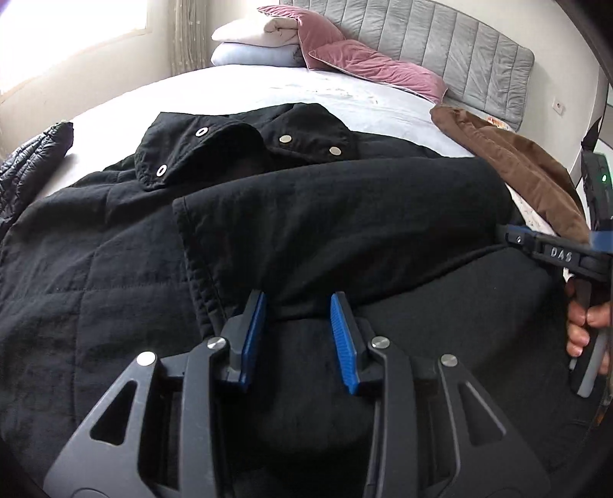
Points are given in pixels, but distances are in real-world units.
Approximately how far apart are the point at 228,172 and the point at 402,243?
0.468 feet

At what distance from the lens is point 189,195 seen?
12.6 centimetres

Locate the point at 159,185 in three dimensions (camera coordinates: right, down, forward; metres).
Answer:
(-0.111, -0.045, 0.163)

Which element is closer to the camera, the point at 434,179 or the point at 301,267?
the point at 301,267

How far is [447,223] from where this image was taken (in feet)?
0.444

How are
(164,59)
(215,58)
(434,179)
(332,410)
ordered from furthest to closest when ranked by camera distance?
(164,59), (215,58), (434,179), (332,410)

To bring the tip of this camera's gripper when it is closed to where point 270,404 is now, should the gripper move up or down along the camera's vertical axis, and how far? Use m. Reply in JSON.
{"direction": "down", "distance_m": 0.030}

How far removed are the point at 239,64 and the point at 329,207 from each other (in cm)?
144.3

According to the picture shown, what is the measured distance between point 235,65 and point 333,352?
57.72 inches

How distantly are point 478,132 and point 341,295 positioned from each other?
0.529 meters

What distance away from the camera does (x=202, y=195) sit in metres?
0.125

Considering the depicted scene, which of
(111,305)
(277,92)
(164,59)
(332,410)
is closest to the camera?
(332,410)

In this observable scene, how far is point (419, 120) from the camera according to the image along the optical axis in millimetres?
468

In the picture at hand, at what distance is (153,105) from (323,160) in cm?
56.7

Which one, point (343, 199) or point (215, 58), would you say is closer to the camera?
point (343, 199)

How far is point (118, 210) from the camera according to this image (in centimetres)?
14.6

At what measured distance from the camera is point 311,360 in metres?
0.094

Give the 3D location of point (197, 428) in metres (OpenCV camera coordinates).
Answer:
(-0.024, 0.045, 0.040)

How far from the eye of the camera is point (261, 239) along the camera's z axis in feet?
0.394

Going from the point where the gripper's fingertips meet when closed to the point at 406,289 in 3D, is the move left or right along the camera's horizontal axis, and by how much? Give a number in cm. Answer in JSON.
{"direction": "right", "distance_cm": 6.2}

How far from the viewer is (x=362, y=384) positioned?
64 millimetres

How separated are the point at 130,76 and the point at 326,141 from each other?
87.42 inches

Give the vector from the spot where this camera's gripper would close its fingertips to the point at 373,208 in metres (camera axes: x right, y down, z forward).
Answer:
(0.045, -0.054, 0.001)

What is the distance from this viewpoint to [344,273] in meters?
0.118

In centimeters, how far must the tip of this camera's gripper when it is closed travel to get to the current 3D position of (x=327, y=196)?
6.3

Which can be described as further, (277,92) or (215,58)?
(215,58)

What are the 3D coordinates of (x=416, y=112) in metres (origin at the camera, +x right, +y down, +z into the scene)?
(0.344, -0.375, 0.543)
